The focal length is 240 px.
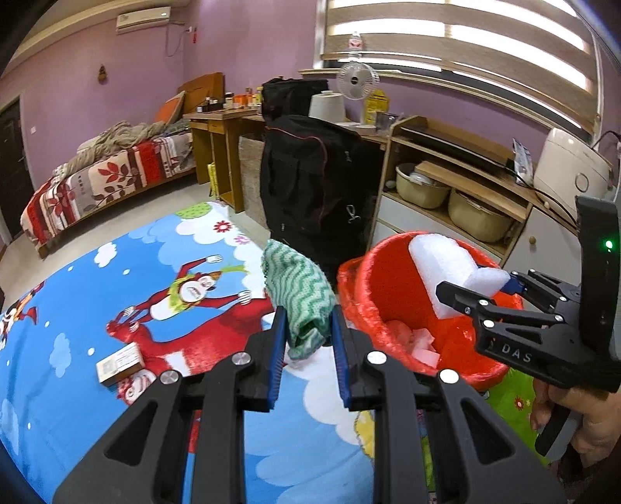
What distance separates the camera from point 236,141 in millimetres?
1331

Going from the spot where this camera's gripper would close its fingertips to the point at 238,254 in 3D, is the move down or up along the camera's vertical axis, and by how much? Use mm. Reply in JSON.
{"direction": "up", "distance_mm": 36}

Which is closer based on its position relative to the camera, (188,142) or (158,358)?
(158,358)

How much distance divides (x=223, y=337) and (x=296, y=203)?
706mm

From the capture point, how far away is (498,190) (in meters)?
0.518

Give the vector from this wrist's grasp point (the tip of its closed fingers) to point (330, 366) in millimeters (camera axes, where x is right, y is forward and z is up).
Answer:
(23, 102, -84)

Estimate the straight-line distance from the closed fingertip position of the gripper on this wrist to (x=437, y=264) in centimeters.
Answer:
13.1

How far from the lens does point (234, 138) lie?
131.1 cm

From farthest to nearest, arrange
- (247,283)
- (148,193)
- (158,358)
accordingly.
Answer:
(148,193), (247,283), (158,358)

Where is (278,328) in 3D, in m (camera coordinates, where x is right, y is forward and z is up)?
(-0.013, 0.097, -0.031)

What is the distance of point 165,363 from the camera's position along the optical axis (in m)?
0.218

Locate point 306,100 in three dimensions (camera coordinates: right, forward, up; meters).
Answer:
(-0.014, 0.887, 0.676)

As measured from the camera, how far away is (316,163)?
2.443 ft

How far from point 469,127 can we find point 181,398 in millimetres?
1059

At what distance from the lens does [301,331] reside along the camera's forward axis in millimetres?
114

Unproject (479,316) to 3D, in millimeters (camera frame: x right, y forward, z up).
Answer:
(109, 122, -40)

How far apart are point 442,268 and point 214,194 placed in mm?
1978

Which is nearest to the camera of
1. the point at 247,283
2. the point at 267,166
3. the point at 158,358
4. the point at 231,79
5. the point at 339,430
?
the point at 339,430

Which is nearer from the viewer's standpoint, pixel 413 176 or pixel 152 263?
pixel 152 263

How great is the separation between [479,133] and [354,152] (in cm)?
52.1

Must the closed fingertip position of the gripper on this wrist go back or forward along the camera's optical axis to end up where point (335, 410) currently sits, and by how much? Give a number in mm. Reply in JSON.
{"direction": "forward", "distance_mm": 64}

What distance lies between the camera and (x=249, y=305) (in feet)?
0.965

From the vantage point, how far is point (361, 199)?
2.806 feet

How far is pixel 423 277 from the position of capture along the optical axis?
206 millimetres

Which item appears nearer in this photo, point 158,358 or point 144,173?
point 158,358

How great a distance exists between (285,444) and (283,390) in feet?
0.187

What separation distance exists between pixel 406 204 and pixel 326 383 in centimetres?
69.1
